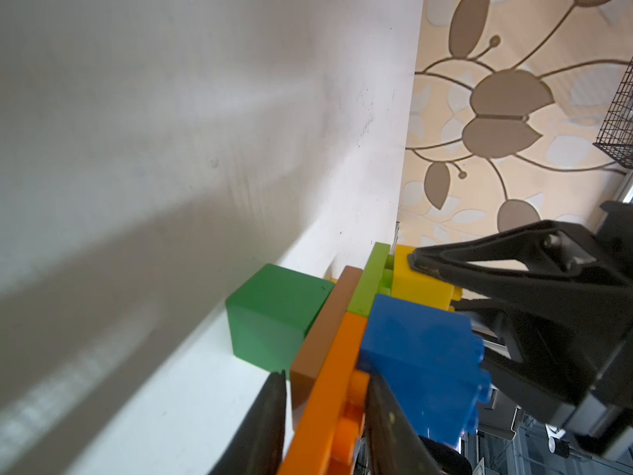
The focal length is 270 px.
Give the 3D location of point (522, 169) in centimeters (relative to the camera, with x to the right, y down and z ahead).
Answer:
(42.4, -13.2, 52.8)

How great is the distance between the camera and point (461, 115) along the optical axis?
531mm

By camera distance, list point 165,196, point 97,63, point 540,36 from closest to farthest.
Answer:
point 97,63 → point 165,196 → point 540,36

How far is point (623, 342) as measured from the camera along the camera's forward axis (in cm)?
11.9

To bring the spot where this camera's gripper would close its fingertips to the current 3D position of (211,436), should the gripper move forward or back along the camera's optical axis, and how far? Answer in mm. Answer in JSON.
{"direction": "forward", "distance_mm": 27}

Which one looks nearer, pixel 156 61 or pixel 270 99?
pixel 156 61

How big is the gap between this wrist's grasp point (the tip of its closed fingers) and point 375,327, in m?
0.026

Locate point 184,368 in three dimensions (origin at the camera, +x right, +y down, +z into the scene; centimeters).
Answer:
(-4.9, 4.5, 10.0)

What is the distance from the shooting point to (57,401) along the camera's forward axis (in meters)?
0.065

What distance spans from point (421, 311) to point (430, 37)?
1.878 ft

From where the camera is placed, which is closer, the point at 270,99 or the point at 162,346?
the point at 162,346

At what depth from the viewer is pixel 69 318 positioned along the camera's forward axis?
6.4cm

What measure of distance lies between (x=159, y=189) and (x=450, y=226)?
2.254ft

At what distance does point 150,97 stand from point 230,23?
0.127 ft

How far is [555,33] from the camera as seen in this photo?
42.1 cm

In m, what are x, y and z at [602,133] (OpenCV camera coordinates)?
(0.485, -0.165, 0.428)

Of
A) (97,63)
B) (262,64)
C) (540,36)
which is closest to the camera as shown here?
(97,63)

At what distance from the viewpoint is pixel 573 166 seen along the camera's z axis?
0.490 metres

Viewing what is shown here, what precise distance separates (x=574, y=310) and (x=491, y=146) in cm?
51.7

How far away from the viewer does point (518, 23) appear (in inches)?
17.11

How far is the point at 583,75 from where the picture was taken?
16.90 inches

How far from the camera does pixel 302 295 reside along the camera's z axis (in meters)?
0.118

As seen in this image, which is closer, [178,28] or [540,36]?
[178,28]

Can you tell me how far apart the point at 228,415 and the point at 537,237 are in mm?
190

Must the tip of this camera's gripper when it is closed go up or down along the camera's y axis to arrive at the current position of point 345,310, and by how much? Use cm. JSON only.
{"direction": "up", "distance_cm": 2.2}

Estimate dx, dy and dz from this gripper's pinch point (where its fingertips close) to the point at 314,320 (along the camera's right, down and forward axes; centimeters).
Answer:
(-0.4, -1.9, 1.2)

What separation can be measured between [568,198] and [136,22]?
0.719 meters
